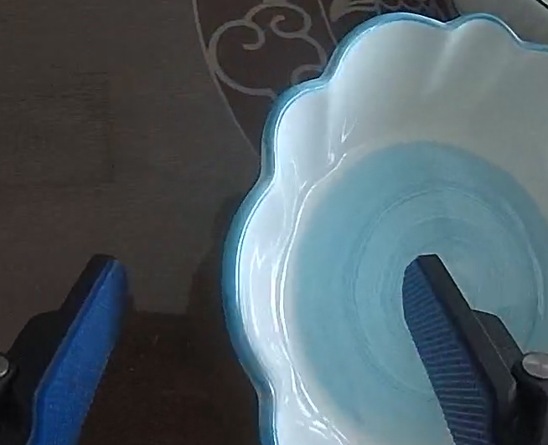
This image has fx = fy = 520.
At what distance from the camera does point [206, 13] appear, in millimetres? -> approx. 193 mm
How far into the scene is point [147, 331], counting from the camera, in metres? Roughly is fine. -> approx. 0.16 m
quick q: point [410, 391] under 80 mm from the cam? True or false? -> false
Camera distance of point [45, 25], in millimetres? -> approx. 176 mm
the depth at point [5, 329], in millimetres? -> approx. 150 mm
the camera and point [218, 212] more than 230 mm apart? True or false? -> false
